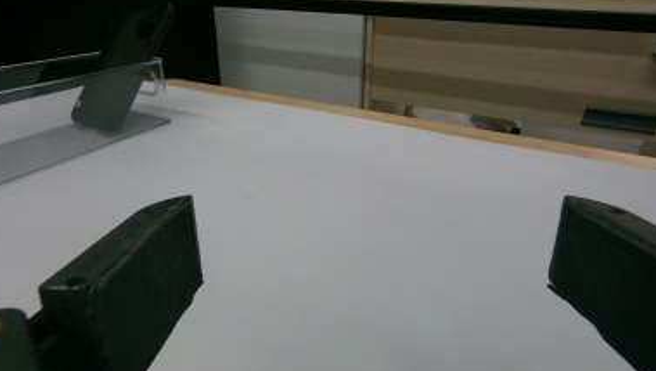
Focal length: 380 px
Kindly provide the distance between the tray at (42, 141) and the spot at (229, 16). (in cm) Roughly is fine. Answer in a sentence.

I get 153 cm.

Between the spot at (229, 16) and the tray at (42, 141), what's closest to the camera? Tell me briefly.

Closer: the tray at (42, 141)

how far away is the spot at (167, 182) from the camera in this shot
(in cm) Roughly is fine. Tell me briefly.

About 33 cm from the camera.

